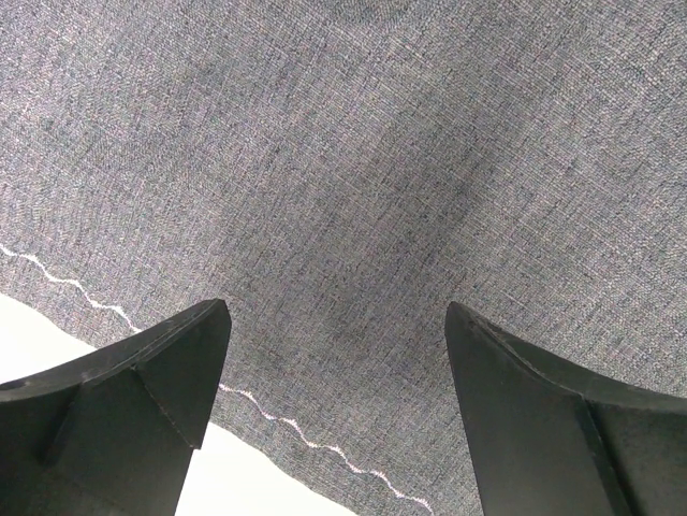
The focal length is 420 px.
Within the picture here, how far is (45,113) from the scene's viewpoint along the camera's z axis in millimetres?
165

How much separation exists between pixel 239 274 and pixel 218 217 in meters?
0.024

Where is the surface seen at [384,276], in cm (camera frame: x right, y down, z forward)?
(1.6, 0.5, 16.5)

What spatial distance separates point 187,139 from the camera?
0.528 feet

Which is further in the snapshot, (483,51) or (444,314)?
(444,314)

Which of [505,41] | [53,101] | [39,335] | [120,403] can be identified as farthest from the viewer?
[39,335]

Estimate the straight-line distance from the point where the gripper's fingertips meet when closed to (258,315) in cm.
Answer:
4.0

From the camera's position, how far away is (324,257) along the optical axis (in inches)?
6.51

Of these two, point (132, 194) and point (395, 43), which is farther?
point (132, 194)

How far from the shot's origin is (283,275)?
0.168 meters

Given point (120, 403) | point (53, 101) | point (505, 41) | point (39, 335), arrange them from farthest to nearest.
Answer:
point (39, 335) → point (53, 101) → point (505, 41) → point (120, 403)

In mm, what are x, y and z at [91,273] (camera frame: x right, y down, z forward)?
(-108, 4, 178)

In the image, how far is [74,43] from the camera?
158 mm

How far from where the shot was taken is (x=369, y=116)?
0.152 metres

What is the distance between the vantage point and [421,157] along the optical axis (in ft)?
0.504

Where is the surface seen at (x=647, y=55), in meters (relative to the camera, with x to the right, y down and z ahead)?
(0.102, -0.070, 0.138)

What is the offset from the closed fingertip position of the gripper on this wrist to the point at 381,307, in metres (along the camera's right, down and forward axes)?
(0.019, 0.002, 0.018)

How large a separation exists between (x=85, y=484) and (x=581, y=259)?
163 millimetres

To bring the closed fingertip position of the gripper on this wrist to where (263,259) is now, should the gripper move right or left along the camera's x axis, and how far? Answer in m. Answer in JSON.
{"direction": "left", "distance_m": 0.028}

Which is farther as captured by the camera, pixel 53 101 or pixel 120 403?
pixel 53 101

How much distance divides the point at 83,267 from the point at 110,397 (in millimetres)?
124

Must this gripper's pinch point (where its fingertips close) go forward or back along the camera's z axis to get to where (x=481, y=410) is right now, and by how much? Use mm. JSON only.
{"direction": "back", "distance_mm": 45}

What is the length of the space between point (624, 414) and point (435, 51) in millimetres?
132

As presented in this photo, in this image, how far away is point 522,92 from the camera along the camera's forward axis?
0.475ft

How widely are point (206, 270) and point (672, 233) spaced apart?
178 mm

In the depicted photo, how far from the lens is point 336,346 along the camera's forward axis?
173 millimetres
